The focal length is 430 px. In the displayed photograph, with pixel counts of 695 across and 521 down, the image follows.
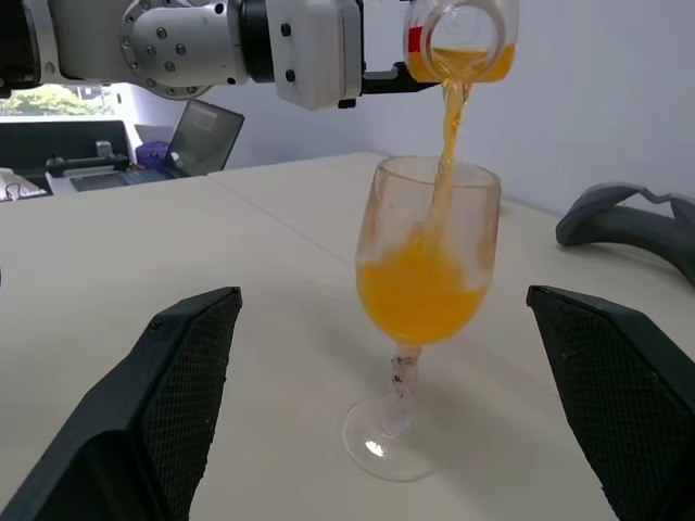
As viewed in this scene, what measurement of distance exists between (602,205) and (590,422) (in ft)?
1.696

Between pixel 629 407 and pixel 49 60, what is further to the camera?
pixel 49 60

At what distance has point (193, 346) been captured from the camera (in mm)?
74

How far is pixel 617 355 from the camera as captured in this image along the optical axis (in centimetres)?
7.1

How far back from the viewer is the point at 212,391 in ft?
0.270

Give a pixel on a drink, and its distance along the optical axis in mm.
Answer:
(449, 131), 212 mm

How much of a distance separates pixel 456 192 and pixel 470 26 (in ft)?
0.260

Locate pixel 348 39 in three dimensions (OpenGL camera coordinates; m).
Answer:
(0.004, 0.104, -0.201)

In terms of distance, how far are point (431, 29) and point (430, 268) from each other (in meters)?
0.114

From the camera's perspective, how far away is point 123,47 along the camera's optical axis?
0.246 meters

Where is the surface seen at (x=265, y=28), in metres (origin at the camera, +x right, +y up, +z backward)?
(-0.042, 0.131, -0.241)

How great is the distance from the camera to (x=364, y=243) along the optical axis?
8.43 inches

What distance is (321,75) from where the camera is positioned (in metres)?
0.203

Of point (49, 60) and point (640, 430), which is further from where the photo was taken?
point (49, 60)

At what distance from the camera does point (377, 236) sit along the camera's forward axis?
0.672 feet

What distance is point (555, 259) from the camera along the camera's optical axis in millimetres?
539

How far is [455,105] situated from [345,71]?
0.057 m

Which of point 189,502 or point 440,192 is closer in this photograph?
point 189,502
